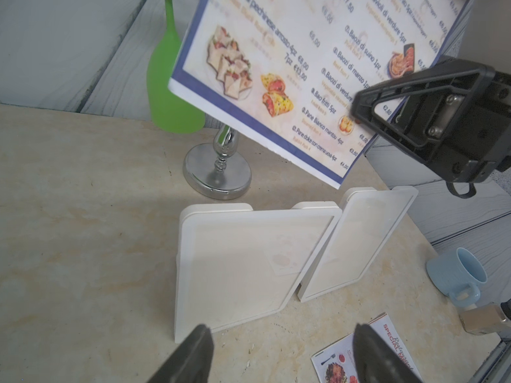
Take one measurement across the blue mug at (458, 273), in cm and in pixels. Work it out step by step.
Physical size: about 12.3 cm
Opposite edges: (441, 291), (475, 257)
Size in the image = sqrt((475 - 441)^2 + (291 - 257)^2) = 48 px
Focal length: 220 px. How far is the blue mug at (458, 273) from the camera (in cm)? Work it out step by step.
Distance = focal length * physical size / size in the image = 220 * 12.3 / 48 = 56.4 cm
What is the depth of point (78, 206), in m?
0.34
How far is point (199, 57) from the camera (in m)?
0.10
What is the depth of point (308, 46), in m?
0.12
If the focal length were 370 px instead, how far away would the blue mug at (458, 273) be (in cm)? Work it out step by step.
Distance = focal length * physical size / size in the image = 370 * 12.3 / 48 = 94.8 cm
